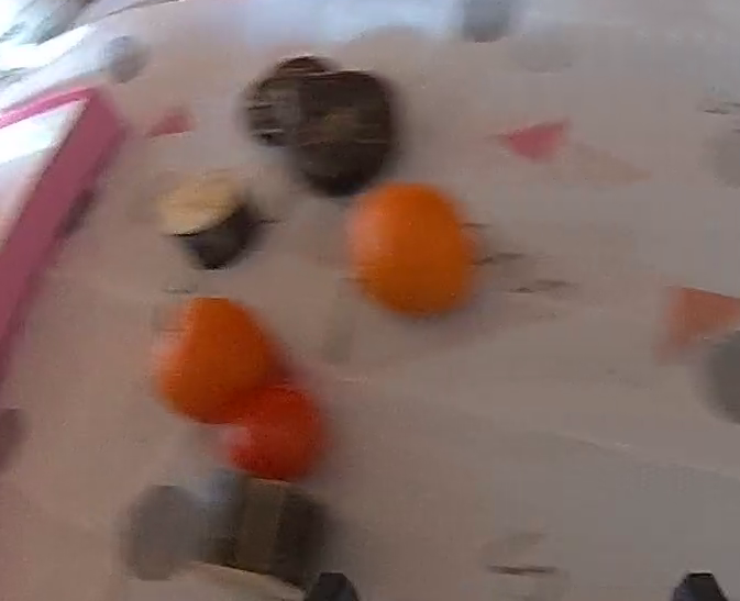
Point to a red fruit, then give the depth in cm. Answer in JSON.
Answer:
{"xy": [276, 432], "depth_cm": 18.6}

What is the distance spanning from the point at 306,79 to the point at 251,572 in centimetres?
18.6

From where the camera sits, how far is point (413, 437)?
19.3 cm

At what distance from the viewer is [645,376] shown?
0.18m

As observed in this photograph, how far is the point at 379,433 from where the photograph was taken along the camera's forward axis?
19.8 cm

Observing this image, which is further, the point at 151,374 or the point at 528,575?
the point at 151,374

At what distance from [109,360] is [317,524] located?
122 mm

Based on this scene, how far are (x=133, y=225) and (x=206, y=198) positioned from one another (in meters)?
0.06

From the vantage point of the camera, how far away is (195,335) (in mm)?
200

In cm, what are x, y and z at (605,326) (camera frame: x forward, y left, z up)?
(19.2, -6.9, -0.7)

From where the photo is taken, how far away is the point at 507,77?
269 millimetres

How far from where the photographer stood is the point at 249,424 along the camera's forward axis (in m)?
0.19

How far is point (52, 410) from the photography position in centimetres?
25.2

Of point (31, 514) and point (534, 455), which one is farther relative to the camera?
point (31, 514)

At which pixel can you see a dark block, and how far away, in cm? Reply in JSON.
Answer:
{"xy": [265, 537], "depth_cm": 16.0}

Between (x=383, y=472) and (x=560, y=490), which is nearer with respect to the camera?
(x=560, y=490)

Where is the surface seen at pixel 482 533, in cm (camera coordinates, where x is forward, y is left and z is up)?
(17.0, -2.9, -6.2)

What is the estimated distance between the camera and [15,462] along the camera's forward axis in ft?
0.80

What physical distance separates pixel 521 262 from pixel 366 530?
9.8 cm
